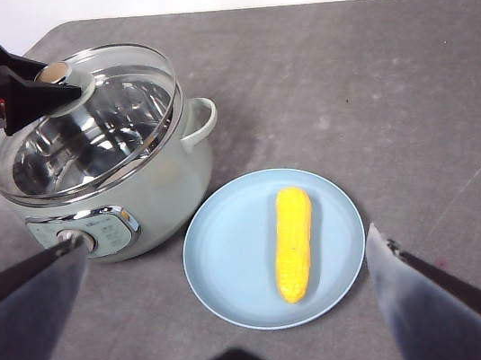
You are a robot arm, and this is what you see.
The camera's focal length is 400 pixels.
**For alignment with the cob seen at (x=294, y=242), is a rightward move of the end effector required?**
Yes.

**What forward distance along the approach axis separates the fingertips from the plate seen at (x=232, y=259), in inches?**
10.7

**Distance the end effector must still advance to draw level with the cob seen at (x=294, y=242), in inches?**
9.6

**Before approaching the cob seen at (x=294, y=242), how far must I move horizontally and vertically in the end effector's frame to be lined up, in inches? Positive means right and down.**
[2.6, 5.9]

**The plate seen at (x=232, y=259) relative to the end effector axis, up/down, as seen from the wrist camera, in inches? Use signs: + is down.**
7.5

